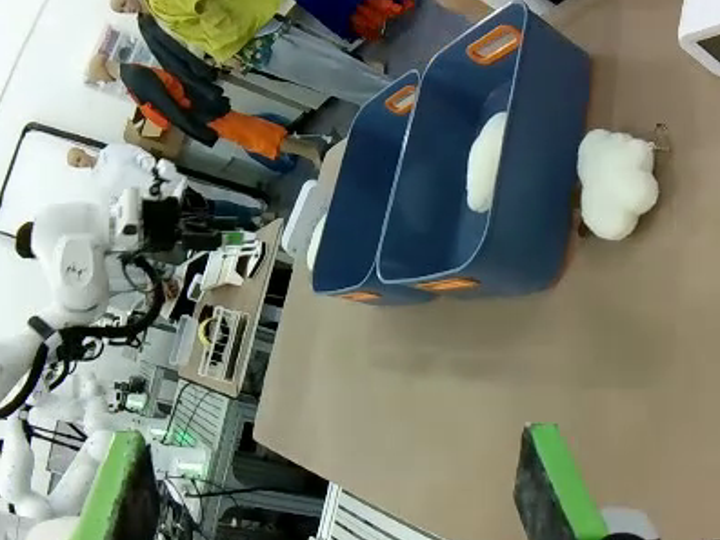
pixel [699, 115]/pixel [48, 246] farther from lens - pixel [48, 246]
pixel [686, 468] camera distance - 39 centimeters
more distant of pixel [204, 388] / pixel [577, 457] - pixel [204, 388]
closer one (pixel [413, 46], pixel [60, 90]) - pixel [413, 46]
